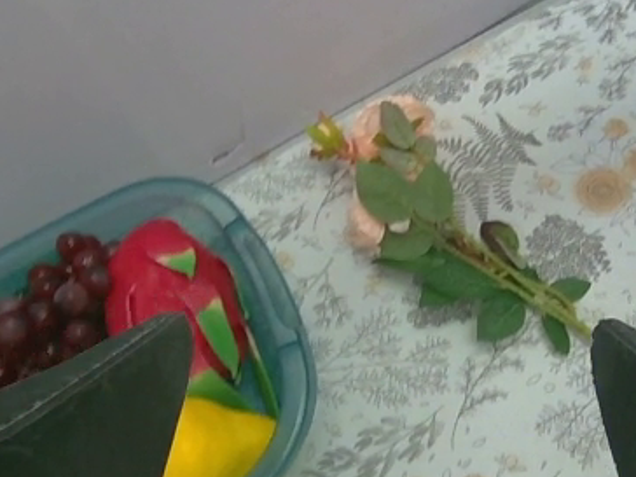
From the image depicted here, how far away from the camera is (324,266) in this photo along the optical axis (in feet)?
1.742

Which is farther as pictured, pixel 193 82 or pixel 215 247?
pixel 193 82

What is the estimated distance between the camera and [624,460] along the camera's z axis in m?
0.122

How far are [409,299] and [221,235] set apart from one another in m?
0.142

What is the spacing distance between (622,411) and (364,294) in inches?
15.27

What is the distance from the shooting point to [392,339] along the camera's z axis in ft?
1.599

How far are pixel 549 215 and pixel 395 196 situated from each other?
12.0 cm

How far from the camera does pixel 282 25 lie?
0.529 metres

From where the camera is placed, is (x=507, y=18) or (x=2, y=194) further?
(x=507, y=18)

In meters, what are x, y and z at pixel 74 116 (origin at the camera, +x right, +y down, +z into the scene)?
(-0.174, -0.088, 0.516)

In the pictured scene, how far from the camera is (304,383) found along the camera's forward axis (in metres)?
0.403

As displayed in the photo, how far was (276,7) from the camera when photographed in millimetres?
515

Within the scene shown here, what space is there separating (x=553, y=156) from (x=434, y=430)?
0.757 feet

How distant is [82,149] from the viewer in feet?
1.770

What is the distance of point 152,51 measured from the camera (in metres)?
0.501

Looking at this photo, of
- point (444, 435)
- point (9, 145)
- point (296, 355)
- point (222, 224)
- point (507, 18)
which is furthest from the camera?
point (507, 18)

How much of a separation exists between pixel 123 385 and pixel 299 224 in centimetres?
44.0

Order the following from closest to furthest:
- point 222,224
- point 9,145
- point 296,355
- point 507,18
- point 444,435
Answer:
point 296,355
point 444,435
point 222,224
point 9,145
point 507,18

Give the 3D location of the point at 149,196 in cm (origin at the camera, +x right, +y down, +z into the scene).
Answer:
(-11.8, -3.0, 50.3)

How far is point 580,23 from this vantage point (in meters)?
0.573

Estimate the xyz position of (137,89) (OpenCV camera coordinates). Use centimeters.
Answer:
(-13.1, -10.8, 51.9)

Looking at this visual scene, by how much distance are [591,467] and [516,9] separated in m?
0.409

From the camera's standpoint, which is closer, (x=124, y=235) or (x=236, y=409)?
(x=236, y=409)
